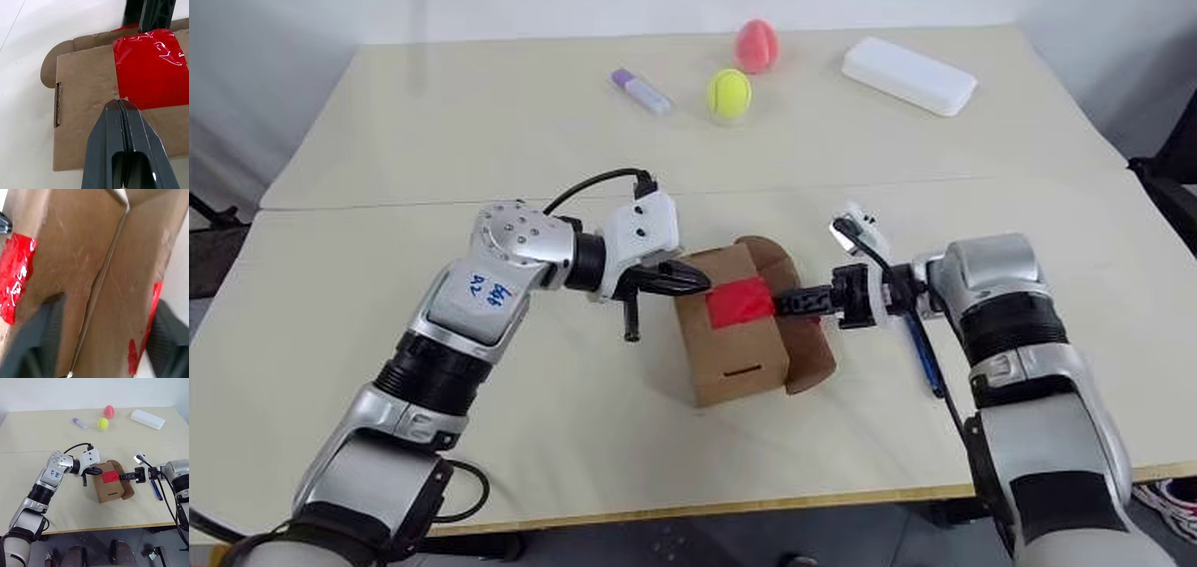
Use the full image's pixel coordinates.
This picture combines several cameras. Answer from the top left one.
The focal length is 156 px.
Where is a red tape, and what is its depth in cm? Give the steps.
Position in the image: (155, 67)
Opposite edges: (116, 74), (187, 65)
Size in the image = √((187 - 116)² + (74 - 65)²) = 72 px
True size ≈ 5.0 cm
Distance = focal length · true size / size in the image = 156 · 5.0 / 72 = 10.8 cm
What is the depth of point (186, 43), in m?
0.118
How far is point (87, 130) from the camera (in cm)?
10.1
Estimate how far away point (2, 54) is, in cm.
27.0
